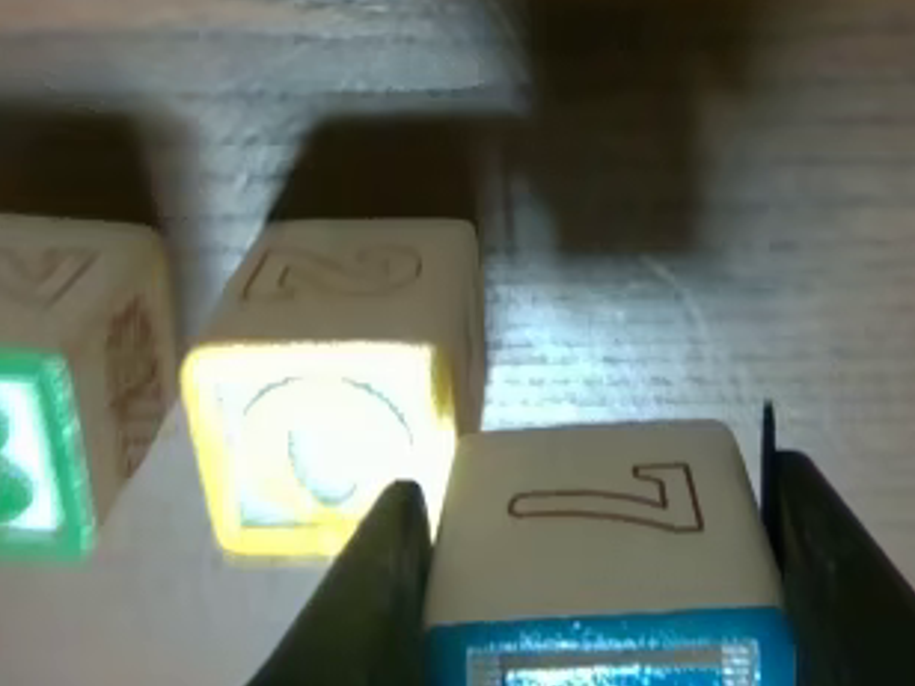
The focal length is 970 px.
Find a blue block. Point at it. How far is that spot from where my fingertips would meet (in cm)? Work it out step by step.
Where the fingertips would meet: pixel (567, 554), depth ~ 9.5 cm
Blue block: pixel (649, 675), depth ~ 7.4 cm
Forward = object depth - fingertip depth = 7.4 - 9.5 = -2.1 cm
Right of the fingertips ~ 0.6 cm
Down from the fingertips ~ 0.2 cm
Total distance = sqrt(forward**2 + right**2 + down**2) = sqrt((-2.1)**2 + 0.6**2 + 0.2**2) = 2.2 cm
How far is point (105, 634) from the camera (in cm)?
16.3
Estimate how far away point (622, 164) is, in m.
0.127
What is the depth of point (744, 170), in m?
0.127
